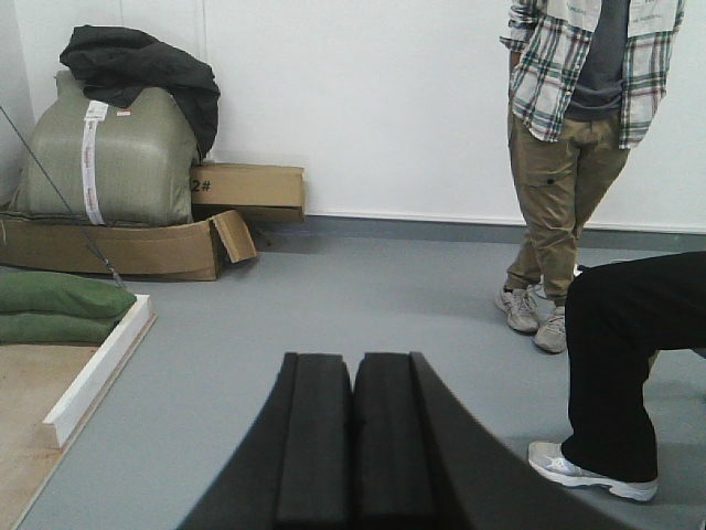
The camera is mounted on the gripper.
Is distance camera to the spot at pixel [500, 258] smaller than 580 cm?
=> Yes
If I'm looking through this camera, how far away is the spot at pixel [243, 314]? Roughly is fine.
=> ~201 cm
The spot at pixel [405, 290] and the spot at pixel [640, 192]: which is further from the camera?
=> The spot at pixel [640, 192]
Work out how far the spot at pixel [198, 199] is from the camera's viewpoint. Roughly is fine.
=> ~236 cm
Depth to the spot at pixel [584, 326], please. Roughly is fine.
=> ~119 cm
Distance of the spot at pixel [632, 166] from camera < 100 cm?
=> No
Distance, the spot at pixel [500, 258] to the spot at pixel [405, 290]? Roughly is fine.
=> ~62 cm
